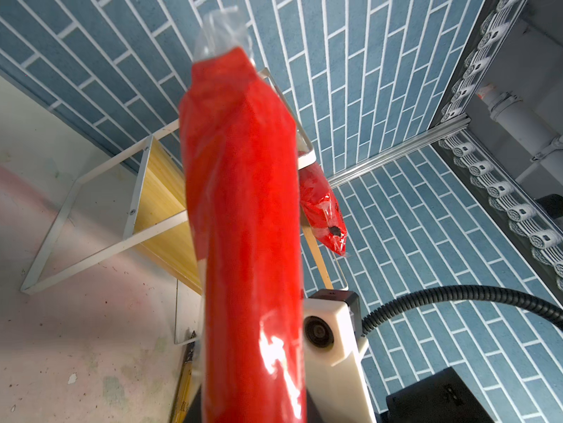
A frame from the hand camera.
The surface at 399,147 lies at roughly 0.908m from the camera.
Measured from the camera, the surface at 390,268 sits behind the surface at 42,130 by 0.434m.
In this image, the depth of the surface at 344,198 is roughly 0.909m.
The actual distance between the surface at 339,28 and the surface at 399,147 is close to 0.518m.
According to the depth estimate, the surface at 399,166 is 0.906m from the camera.
